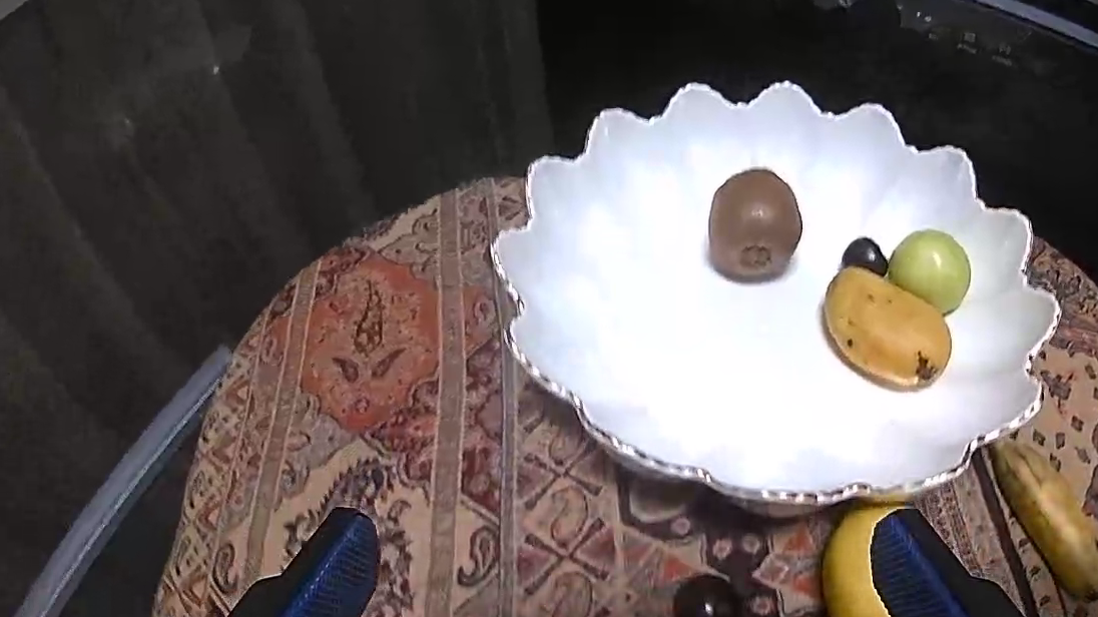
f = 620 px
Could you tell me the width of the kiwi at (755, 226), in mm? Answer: 53
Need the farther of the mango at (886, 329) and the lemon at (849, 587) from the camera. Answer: mango
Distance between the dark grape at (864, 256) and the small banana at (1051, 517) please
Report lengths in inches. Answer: 6.9
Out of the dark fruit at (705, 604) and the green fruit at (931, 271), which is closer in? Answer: dark fruit
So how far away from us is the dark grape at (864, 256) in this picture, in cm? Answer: 33.0
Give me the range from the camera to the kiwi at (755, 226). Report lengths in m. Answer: 0.320
